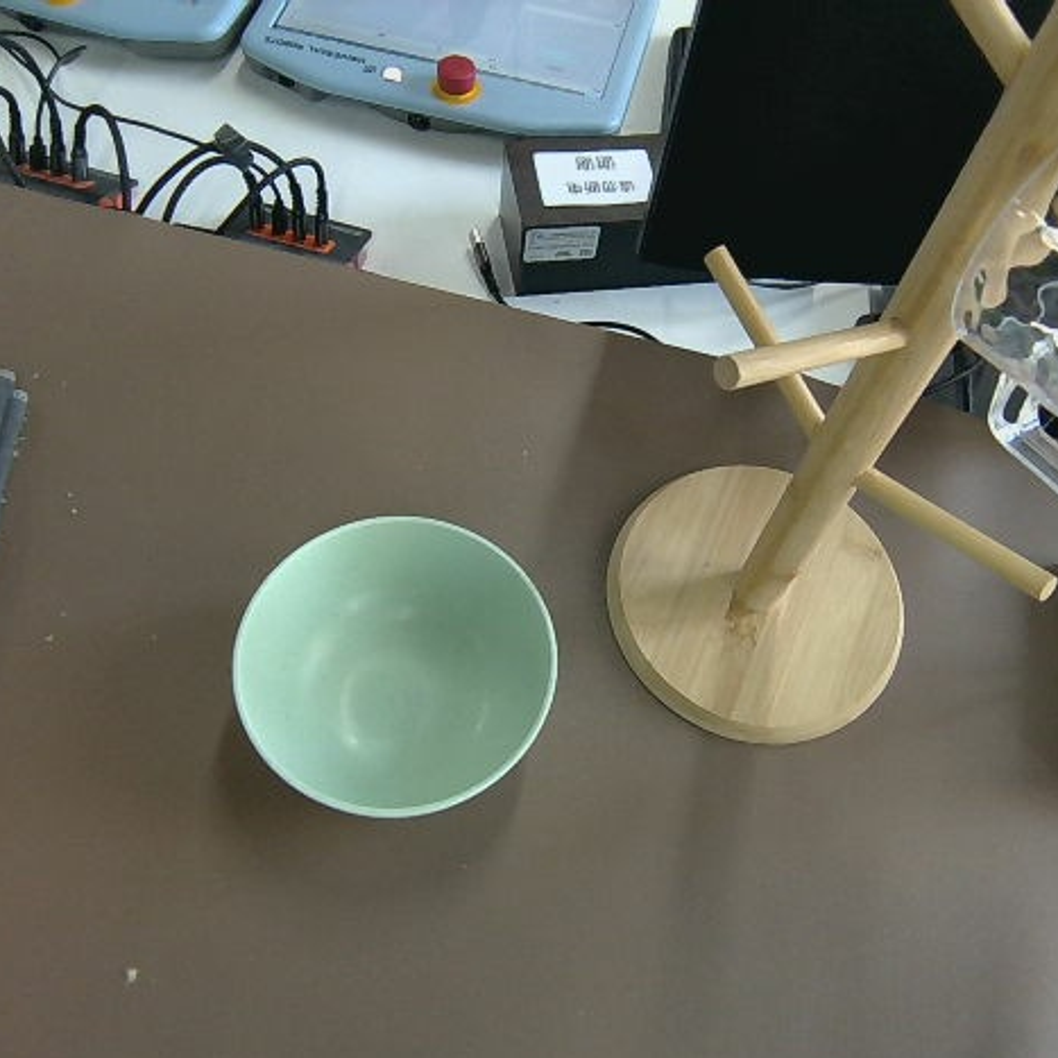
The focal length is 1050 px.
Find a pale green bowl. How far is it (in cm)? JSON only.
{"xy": [399, 644], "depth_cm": 48.6}
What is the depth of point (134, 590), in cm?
50.2
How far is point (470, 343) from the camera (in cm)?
59.2
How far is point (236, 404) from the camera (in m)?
0.557
